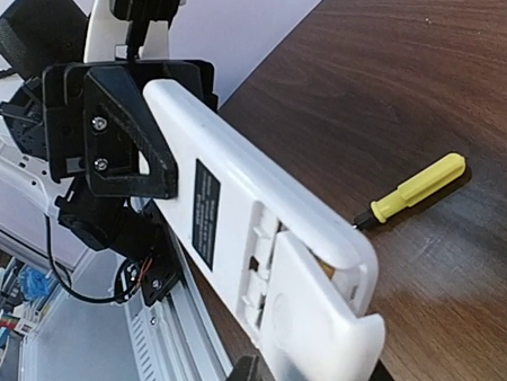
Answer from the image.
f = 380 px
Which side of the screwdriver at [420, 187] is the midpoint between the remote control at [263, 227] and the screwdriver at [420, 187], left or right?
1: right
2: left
2
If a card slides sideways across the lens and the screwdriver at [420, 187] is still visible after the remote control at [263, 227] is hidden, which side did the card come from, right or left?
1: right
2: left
2
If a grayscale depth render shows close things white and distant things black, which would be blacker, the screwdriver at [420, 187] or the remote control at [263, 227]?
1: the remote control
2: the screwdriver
2
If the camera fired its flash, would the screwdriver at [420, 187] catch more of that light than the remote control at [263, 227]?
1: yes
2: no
2
